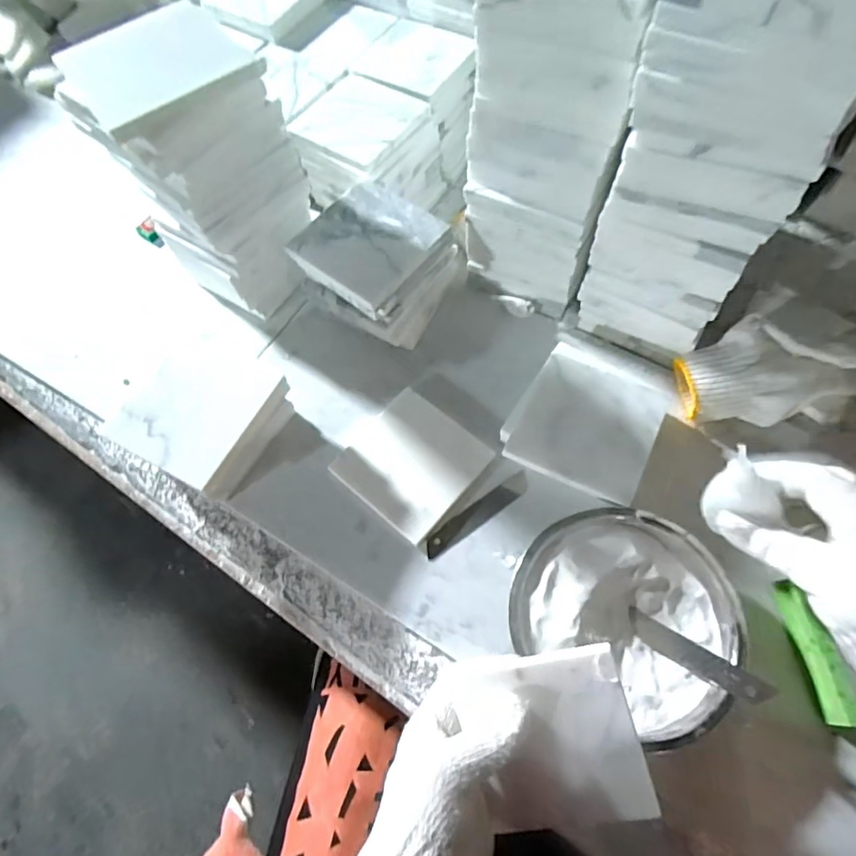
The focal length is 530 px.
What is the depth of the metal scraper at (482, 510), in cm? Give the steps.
Edge pixels: (425, 552), (526, 479)
True size ≈ 10.1 cm
Apparent size = √((526 − 425)² + (552 − 479)²) = 125 px
Distance from the camera = focal length × true size / apparent size = 530 × 10.1 / 125 = 42.8 cm
